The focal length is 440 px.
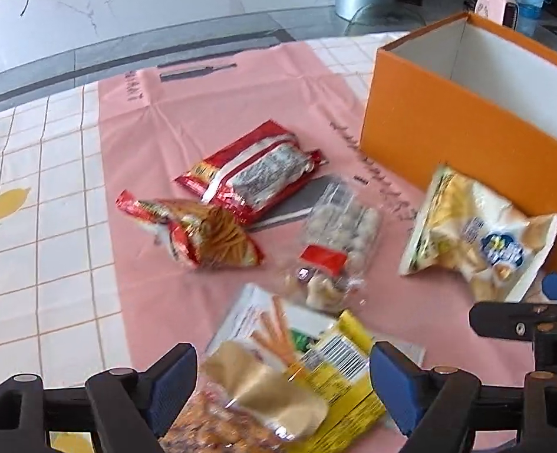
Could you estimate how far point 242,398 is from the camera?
0.245 metres

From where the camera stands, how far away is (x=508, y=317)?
7.08 inches

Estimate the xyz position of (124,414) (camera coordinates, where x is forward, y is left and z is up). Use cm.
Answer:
(7.8, 3.1, -3.7)

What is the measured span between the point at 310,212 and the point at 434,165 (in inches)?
4.82

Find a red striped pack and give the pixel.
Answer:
(252,171)

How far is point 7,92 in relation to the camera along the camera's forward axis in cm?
130.3

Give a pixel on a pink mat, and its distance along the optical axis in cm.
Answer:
(175, 112), 46.6 cm

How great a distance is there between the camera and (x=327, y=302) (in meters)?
0.284

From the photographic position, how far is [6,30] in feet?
4.234

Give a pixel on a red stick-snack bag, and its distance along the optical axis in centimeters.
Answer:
(199, 233), 27.9 centimeters

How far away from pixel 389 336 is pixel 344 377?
0.207ft

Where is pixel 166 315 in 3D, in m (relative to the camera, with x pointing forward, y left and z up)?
(0.304, 0.081, -0.063)

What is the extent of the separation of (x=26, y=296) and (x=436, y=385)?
0.321 m

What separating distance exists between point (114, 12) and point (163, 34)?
216 millimetres

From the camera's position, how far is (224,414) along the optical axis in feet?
0.783

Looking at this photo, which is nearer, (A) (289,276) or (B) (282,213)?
(A) (289,276)

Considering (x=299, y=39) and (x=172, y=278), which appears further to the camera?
(x=299, y=39)

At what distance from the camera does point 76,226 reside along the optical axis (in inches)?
14.16

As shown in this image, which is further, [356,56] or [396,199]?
[356,56]

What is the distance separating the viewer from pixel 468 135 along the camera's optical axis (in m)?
0.330
